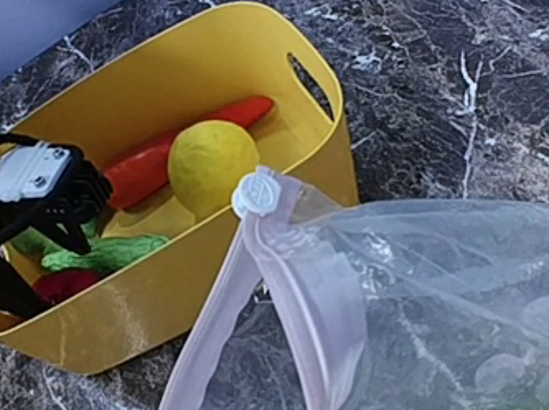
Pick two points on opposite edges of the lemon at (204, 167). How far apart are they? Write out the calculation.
Actual size ≈ 7.5 cm
Endpoints: (180, 199), (237, 125)
Size in pixels = sqrt((237 - 180)^2 + (199 - 125)^2) = 93 px
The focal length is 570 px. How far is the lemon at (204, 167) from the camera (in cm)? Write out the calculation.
Depth = focal length * actual size / size in pixels = 570 * 7.5 / 93 = 46.0 cm
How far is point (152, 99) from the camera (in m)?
0.490
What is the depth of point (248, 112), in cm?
51.2
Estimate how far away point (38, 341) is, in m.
0.331
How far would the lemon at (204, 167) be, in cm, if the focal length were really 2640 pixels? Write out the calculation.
Depth = focal length * actual size / size in pixels = 2640 * 7.5 / 93 = 212.9 cm
